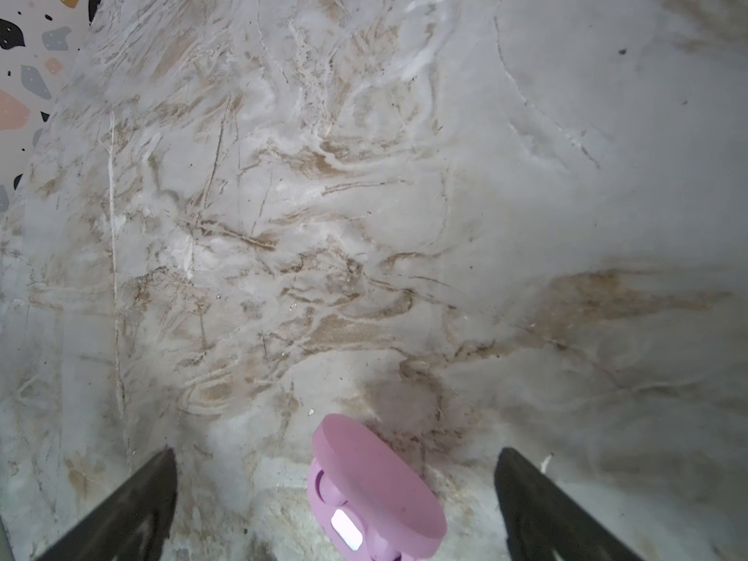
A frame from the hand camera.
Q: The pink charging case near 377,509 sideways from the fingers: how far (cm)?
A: Approximately 1.5 cm right.
